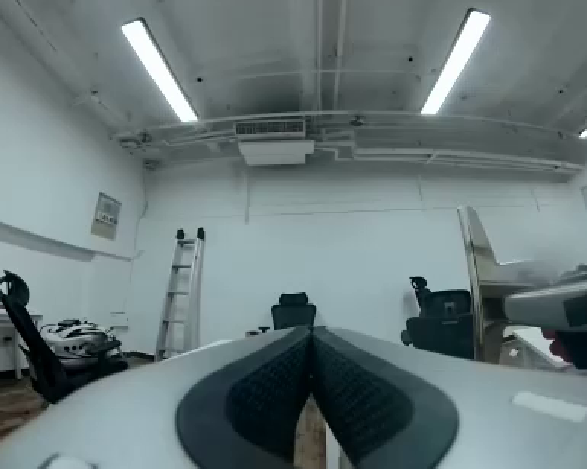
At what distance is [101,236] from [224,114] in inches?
215.04

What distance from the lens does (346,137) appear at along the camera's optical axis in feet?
21.359

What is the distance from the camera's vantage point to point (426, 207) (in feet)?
23.209

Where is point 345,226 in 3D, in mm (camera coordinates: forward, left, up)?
(7192, -1645, 263)

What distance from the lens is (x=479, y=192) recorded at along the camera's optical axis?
697.7cm

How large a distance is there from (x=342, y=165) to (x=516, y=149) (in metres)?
7.168

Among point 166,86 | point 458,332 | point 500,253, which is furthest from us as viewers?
point 500,253

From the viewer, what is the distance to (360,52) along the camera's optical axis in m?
4.893

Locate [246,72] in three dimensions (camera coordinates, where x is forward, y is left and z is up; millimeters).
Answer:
(5327, 1324, 4292)

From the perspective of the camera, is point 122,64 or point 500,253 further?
point 500,253

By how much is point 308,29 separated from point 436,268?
7.571 m

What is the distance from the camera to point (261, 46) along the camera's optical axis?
459.0 cm

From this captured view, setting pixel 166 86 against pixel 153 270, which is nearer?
pixel 166 86

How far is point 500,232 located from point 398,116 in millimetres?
5591

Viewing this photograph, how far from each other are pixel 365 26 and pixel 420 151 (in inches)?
149.94

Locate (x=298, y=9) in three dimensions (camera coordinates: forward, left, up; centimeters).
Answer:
(368.0, 0.2, 474.7)

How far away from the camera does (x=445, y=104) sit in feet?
20.784

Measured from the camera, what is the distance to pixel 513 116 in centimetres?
607.1

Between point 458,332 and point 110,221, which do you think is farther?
point 110,221

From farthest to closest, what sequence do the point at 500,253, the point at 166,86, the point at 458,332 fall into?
1. the point at 500,253
2. the point at 166,86
3. the point at 458,332

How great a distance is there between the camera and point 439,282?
21.080 feet

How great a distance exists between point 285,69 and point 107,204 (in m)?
6.731

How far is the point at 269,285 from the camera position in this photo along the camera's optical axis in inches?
273.06
